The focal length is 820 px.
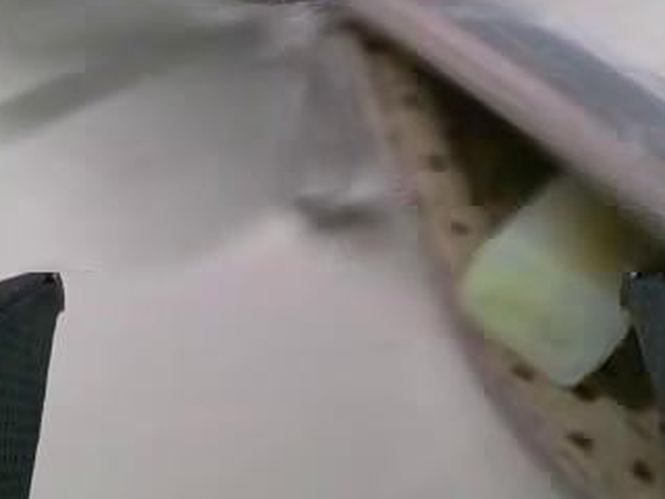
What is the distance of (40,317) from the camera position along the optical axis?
0.309 ft

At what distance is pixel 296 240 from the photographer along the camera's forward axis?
0.22 metres

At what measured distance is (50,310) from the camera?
0.10 m

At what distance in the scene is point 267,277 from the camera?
0.21 meters

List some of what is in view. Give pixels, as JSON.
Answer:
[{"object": "pale yellow highlighter", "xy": [549, 285]}]

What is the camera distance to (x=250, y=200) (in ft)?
0.73
